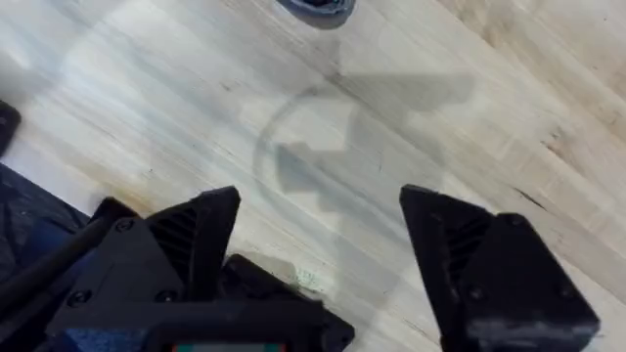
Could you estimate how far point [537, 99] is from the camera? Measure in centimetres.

40.8

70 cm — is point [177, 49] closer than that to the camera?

Yep

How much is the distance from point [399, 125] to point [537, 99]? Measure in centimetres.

15.9

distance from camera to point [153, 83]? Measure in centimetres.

41.0

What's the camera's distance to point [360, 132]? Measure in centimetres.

42.1

